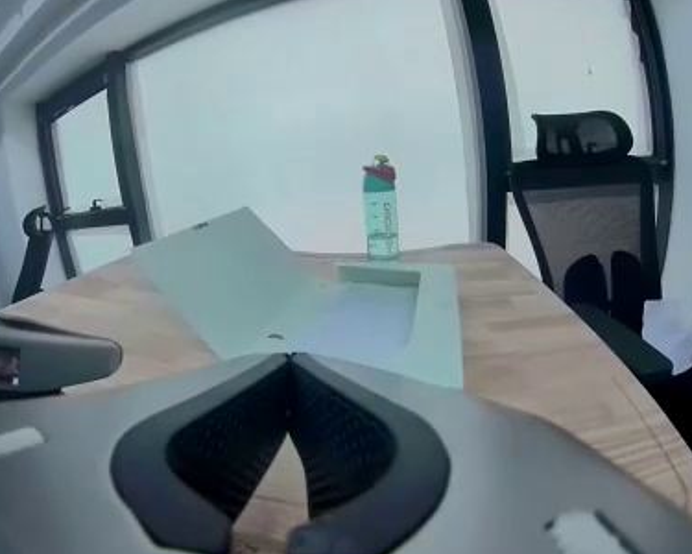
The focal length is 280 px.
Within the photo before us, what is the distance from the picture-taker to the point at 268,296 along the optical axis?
0.509 meters

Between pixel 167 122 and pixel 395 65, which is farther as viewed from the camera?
pixel 167 122

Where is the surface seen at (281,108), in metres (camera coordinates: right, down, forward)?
(-0.248, -0.691, 0.981)

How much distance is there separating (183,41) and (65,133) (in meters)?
1.180

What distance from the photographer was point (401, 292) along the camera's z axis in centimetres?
54.4

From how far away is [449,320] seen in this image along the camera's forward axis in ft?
1.225

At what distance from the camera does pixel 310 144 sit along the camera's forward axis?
3.389 feet

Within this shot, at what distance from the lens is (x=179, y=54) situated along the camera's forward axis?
2.969 ft

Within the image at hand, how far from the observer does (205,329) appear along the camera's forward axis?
1.251 feet

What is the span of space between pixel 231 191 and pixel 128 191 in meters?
0.617

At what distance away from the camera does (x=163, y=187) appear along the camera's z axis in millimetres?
1199

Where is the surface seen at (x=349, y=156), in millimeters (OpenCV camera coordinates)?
(26, -472, 1035)

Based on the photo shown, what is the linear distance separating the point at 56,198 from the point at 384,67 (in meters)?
2.282

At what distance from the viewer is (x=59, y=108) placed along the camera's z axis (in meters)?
0.994

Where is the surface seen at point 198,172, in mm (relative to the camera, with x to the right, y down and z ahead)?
(-702, -486, 1138)

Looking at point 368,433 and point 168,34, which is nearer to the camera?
point 368,433

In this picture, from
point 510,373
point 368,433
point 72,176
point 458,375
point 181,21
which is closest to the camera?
point 368,433

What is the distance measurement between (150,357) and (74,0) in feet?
5.248

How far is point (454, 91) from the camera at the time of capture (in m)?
0.895

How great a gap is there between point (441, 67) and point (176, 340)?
3.950 ft

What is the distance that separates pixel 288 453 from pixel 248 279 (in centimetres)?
31.0

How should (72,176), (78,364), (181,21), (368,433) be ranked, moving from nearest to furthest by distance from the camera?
1. (368,433)
2. (78,364)
3. (181,21)
4. (72,176)

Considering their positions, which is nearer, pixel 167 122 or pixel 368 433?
pixel 368 433
